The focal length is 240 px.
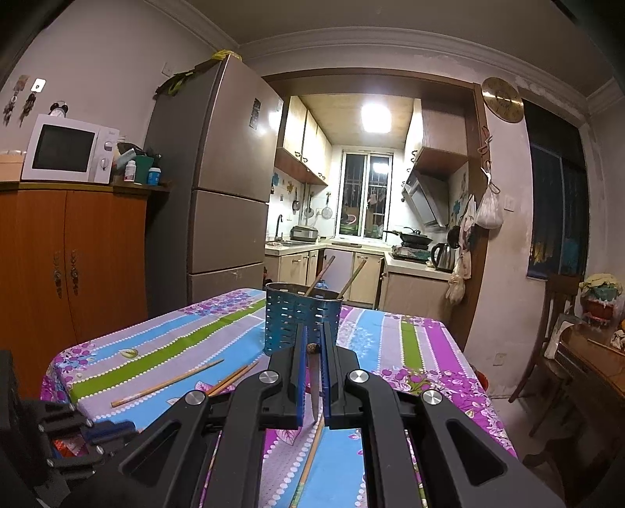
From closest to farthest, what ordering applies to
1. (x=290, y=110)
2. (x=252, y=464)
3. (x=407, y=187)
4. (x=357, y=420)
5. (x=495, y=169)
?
(x=252, y=464)
(x=357, y=420)
(x=495, y=169)
(x=290, y=110)
(x=407, y=187)

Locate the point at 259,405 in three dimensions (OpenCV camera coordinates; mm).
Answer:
(-16, 44, 66)

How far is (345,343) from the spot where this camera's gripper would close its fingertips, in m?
0.44

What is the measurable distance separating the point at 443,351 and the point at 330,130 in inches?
122.31

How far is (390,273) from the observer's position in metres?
1.60

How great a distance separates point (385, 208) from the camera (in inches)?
136.26

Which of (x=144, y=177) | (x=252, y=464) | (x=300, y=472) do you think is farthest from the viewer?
(x=144, y=177)

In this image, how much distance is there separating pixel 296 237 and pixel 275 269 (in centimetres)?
152.7

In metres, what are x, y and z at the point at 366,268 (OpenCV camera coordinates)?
(0.705, 0.028, 3.039)

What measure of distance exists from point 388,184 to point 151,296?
132.93 inches

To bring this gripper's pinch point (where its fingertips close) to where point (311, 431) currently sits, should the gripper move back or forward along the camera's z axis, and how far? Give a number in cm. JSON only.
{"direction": "forward", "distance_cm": 13.4}

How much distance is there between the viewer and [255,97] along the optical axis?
100.5 cm

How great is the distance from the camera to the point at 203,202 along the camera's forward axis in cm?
89.6

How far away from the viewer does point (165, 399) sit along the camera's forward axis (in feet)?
0.88

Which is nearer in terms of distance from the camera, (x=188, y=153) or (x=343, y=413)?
(x=343, y=413)

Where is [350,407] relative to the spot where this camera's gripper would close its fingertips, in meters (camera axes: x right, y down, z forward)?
(0.012, 0.010, -0.060)

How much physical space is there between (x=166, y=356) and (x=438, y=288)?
5.307ft

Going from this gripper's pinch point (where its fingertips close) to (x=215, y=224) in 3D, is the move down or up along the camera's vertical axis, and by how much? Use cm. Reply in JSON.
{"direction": "up", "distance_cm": 22.1}

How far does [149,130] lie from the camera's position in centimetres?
101.0

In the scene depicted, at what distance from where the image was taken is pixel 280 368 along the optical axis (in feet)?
0.29

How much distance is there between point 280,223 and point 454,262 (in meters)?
1.91

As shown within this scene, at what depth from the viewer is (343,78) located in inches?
50.60

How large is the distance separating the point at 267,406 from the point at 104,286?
3.400 feet

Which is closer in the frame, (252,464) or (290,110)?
(252,464)

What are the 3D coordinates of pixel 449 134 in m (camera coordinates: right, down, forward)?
(1.007, -0.963, 1.347)

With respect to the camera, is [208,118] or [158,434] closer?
[158,434]

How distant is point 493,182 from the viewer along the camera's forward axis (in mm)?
1069
